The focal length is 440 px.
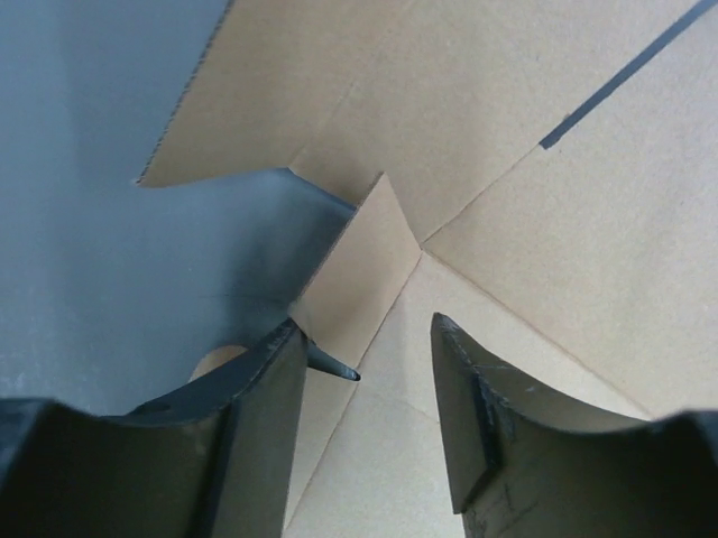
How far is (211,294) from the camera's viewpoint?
0.15m

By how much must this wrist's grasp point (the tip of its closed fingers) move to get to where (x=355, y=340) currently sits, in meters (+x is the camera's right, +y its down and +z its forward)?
(-0.004, 0.007, 0.012)

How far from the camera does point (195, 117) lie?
9.6 cm

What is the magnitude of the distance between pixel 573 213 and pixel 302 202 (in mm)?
103

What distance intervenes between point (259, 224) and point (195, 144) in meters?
0.06

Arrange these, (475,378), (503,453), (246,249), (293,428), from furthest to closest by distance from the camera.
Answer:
(246,249) → (293,428) → (475,378) → (503,453)

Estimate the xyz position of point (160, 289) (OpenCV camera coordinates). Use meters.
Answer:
(-0.067, 0.007, 0.144)

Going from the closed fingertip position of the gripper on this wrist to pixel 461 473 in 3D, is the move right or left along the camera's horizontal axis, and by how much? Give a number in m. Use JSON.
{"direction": "right", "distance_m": 0.021}

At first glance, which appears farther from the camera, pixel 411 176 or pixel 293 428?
pixel 411 176

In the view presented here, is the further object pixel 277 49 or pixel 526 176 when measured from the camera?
pixel 526 176

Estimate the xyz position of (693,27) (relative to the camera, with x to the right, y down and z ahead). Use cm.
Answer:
(9.1, -6.7, 12.0)

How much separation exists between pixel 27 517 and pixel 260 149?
11.0cm

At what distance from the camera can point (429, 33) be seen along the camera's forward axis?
12.2cm

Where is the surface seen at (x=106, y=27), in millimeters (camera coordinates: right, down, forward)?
(-83, -78, 140)

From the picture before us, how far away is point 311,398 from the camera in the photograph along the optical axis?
163 mm

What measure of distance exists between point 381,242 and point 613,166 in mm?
85

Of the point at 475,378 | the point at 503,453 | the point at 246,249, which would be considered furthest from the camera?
the point at 246,249

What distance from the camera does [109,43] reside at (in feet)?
0.46

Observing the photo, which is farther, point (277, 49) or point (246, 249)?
point (246, 249)

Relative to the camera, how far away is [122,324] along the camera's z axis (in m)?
0.14

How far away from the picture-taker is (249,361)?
0.334 ft

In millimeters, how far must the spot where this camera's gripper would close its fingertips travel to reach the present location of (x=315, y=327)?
20

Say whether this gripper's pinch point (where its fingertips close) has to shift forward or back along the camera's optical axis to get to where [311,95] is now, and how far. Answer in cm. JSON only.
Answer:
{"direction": "back", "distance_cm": 2.6}

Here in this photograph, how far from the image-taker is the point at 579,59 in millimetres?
127

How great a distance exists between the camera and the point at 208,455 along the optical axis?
61mm

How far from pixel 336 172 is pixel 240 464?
10.7cm

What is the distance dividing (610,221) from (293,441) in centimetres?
14.0
